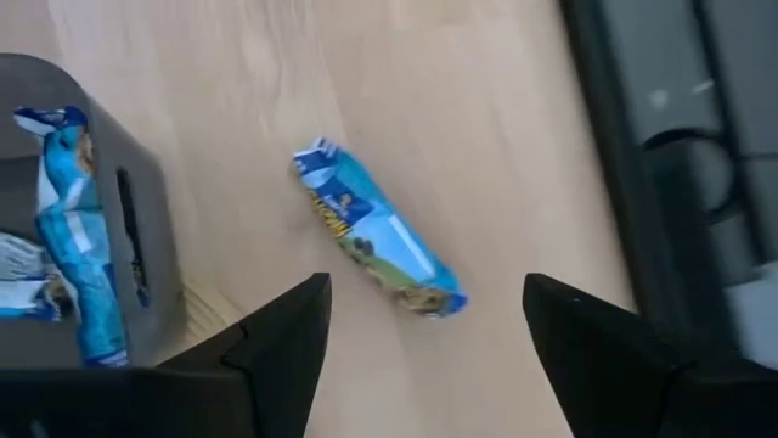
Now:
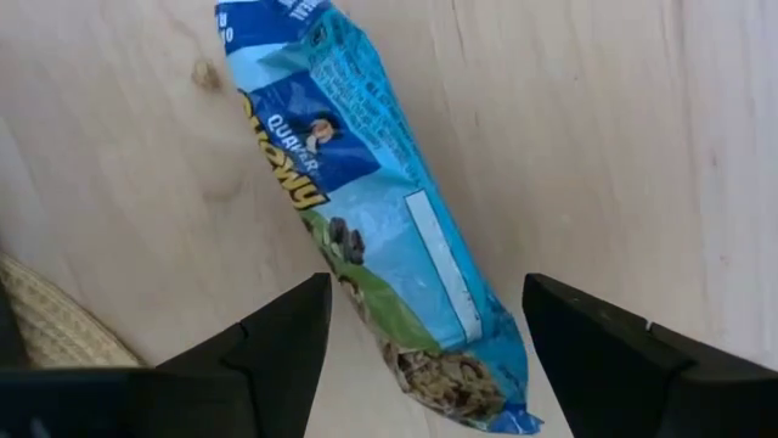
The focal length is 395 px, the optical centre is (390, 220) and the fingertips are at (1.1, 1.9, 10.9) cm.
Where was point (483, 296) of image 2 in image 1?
[433, 258]
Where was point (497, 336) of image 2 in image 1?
[442, 275]
